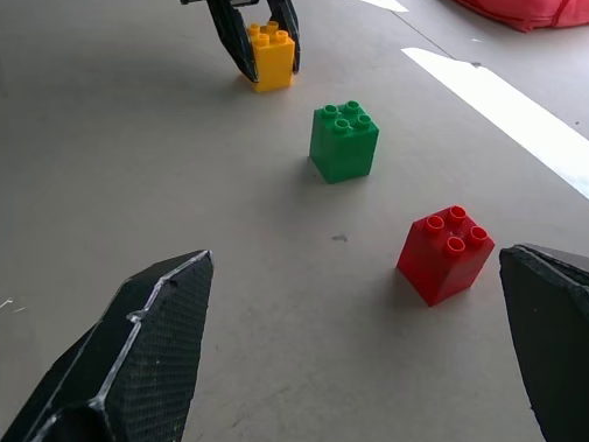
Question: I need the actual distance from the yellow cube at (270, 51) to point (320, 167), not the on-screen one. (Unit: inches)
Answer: 4.0

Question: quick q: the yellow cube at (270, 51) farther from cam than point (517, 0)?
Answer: no

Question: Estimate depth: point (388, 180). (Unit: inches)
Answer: 11.8

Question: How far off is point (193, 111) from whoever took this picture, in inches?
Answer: 13.3

